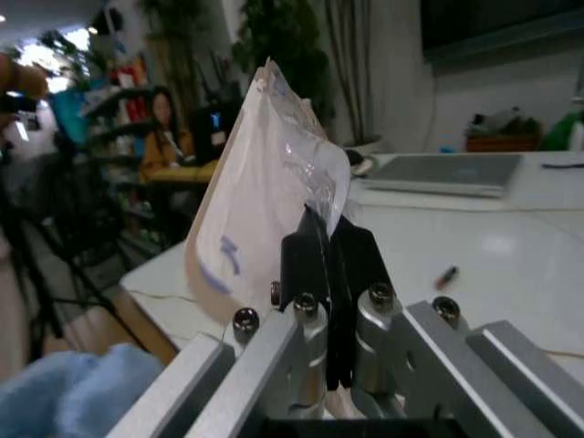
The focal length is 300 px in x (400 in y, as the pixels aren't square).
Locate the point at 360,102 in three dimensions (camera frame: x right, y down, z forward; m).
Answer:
(0.635, -0.807, 2.630)

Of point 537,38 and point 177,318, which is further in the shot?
point 537,38

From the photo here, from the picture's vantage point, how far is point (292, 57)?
2636 millimetres

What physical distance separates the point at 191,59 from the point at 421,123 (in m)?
2.741

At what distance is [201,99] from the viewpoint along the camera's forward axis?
148.83 inches

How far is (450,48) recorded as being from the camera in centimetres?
204.3

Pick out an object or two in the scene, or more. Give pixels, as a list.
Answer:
- flat clear plastic package (265, 192)

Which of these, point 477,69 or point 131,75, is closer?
point 477,69

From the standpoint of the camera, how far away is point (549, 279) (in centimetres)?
35.3

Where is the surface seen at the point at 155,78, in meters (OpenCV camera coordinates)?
(-1.304, -1.052, 2.848)

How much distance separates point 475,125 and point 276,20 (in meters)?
1.749

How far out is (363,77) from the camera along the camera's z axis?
2.610 metres

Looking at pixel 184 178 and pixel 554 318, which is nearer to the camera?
pixel 554 318

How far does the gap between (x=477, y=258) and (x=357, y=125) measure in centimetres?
232.1

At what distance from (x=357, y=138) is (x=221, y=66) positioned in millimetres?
1966

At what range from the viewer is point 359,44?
8.359 feet

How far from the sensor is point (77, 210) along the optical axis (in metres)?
3.021

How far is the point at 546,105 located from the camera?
6.125 ft
